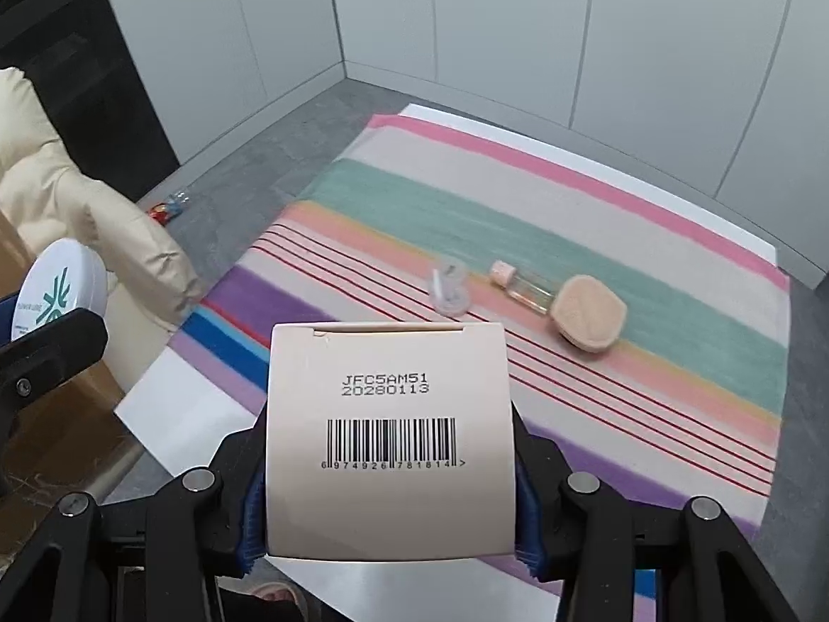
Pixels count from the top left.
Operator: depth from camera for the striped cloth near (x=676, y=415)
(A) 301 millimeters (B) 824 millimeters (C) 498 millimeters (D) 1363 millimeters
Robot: (A)
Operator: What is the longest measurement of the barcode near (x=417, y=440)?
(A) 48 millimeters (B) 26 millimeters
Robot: (B)
